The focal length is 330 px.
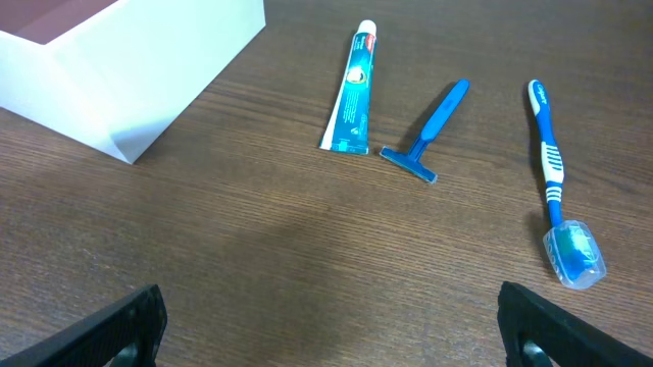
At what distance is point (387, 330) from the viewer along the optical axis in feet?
0.587

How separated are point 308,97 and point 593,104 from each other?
0.822 ft

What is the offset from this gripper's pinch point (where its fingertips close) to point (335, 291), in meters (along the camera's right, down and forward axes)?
(0.007, 0.027, 0.094)

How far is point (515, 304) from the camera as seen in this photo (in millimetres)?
86

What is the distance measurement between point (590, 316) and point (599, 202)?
8.7 centimetres

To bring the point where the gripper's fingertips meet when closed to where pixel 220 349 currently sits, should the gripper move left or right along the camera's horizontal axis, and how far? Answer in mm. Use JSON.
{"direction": "left", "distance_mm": 53}

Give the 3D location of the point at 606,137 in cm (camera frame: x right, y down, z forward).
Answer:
(23.1, -3.7, 26.8)

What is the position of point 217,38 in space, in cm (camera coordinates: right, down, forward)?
(-8.3, -11.3, 25.7)

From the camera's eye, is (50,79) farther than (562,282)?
No

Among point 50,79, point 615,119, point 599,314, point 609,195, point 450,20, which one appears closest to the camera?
point 50,79

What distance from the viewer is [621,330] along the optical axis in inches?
7.29

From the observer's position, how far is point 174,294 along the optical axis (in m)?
0.184

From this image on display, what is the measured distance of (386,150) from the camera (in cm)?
24.0

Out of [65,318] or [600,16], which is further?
[600,16]

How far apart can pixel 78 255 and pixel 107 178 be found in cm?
5.4

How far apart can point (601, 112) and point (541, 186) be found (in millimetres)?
114

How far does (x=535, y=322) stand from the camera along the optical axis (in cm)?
7.8

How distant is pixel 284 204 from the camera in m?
0.218

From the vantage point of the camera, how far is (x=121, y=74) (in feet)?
0.618

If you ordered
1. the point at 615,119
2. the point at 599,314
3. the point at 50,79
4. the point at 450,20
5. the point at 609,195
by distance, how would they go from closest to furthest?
1. the point at 50,79
2. the point at 599,314
3. the point at 609,195
4. the point at 615,119
5. the point at 450,20

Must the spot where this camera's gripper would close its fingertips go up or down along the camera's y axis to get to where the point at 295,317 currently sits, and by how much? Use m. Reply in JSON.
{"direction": "down", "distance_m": 0.039}

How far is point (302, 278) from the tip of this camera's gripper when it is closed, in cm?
10.1

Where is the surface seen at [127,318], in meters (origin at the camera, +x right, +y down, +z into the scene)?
(-0.047, 0.033, 0.078)

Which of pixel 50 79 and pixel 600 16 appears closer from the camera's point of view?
pixel 50 79

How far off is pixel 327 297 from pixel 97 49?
179 millimetres

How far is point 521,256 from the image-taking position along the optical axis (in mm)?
207

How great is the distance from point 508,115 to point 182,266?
0.273m
